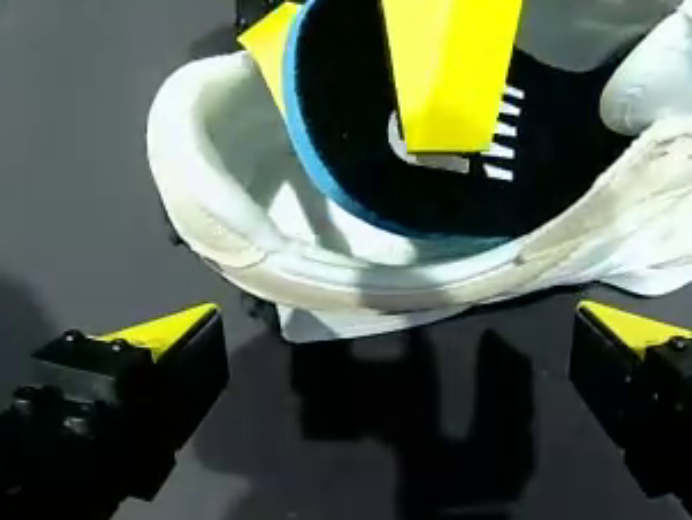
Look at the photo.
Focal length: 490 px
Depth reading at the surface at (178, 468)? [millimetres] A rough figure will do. 199 millimeters
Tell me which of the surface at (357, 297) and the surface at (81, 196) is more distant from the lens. the surface at (81, 196)
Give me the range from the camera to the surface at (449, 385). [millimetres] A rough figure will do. 191 millimeters
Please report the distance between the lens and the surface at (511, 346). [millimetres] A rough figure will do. 190 millimeters
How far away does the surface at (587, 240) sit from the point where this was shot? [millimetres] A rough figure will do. 107 millimeters
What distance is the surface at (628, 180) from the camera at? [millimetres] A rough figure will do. 91 millimeters
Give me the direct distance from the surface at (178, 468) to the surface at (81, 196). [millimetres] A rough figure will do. 141 millimeters
